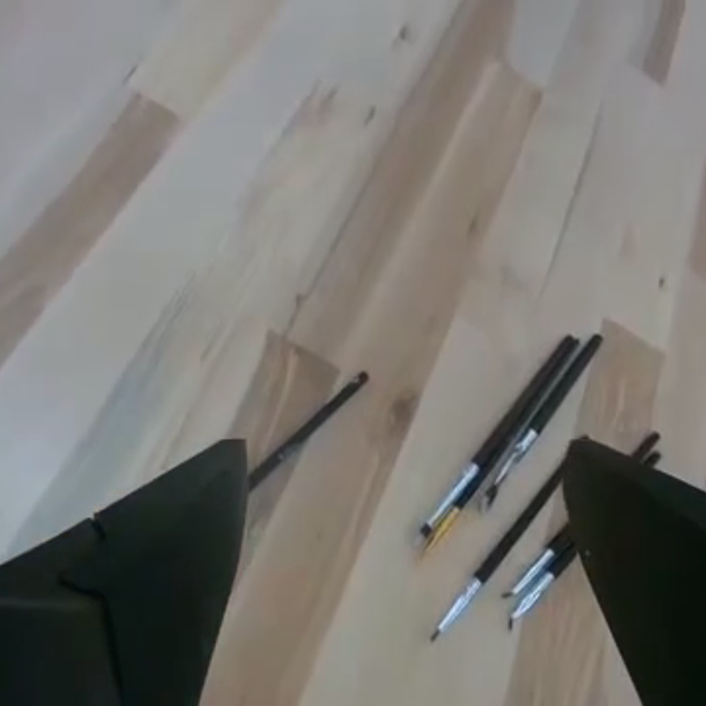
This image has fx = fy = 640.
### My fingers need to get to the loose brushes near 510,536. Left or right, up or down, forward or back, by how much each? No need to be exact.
That's 2 in right, 5 in down and 7 in forward.

